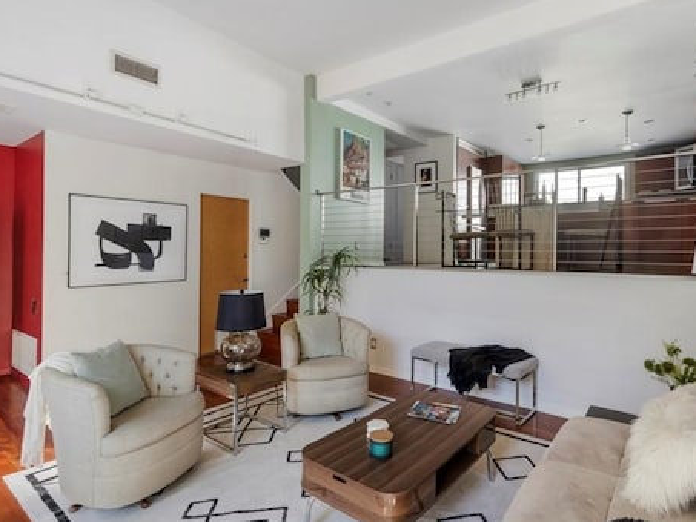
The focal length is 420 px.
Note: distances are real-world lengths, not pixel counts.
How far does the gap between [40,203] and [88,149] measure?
0.69 m

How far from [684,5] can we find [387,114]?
3636 millimetres

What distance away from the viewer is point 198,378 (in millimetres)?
3270

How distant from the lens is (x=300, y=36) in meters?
4.37

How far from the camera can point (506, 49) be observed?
3.87m

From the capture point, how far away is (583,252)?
14.1ft

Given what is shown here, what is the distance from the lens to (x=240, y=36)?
4.44 metres

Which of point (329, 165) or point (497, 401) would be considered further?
point (329, 165)

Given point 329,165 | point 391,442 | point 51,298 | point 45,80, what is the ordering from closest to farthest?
point 391,442 → point 45,80 → point 51,298 → point 329,165

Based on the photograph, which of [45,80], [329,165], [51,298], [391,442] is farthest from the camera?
[329,165]

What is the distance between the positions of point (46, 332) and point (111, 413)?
232cm

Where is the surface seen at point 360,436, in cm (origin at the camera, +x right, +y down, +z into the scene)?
(7, 96, 224)

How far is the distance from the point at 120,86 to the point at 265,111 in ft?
5.03

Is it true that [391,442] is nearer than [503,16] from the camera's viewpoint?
Yes

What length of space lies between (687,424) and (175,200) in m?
5.08

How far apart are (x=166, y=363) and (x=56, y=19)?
9.05ft

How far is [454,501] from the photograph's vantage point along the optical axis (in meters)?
2.30

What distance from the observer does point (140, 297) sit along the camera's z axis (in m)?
4.83

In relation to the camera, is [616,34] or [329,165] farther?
[329,165]

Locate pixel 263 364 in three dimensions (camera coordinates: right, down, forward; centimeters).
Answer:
(-68, 85, 343)

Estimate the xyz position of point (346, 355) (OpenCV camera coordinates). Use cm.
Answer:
(0, 88, 386)

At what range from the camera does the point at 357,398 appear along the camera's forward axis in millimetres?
3543

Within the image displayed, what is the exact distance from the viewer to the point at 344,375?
349cm
